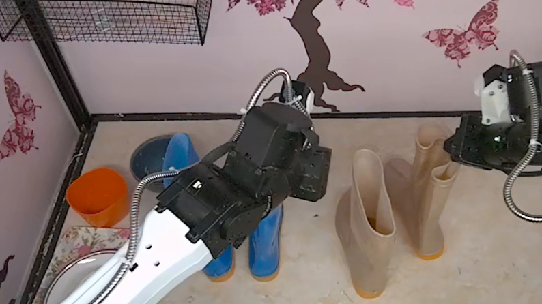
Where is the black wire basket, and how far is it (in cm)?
(138, 3), 81.6 cm
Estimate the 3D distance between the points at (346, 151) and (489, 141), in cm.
30.2
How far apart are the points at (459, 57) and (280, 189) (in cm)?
79.6
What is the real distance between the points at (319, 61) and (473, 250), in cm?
54.2
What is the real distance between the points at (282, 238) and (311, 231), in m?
0.064
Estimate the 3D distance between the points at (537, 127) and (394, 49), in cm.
65.0
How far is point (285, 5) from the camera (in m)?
1.058
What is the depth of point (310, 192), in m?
0.629
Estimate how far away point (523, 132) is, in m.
0.608
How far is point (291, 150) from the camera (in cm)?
51.5
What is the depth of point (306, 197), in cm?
63.3
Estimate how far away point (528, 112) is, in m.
0.588
